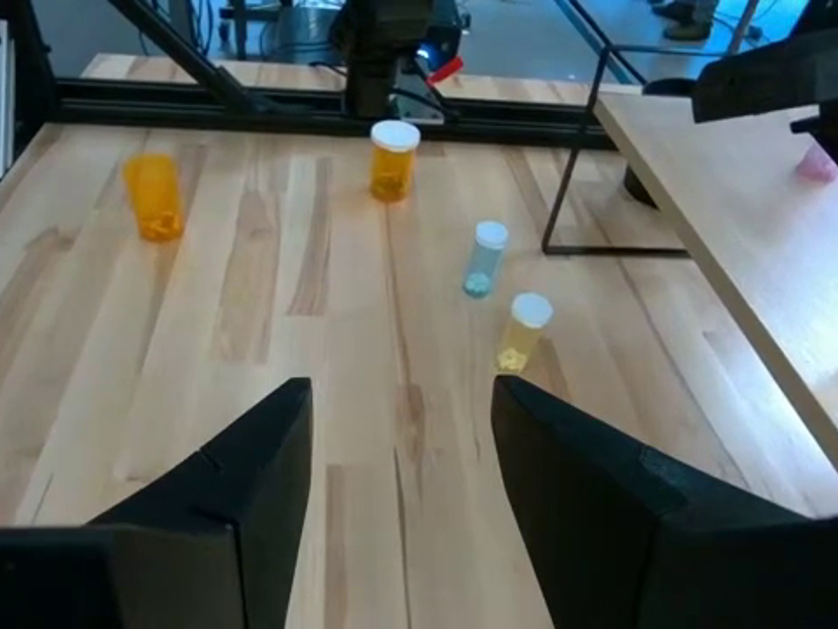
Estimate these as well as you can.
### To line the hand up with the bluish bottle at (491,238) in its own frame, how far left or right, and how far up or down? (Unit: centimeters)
8.9 right / 4.5 down

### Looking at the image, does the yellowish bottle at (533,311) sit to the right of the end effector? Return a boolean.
True

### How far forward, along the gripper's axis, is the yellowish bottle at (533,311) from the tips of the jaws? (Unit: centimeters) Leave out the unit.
26.3

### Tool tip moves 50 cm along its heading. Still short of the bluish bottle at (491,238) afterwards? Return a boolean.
False

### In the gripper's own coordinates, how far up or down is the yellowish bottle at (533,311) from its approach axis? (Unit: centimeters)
7.9 down

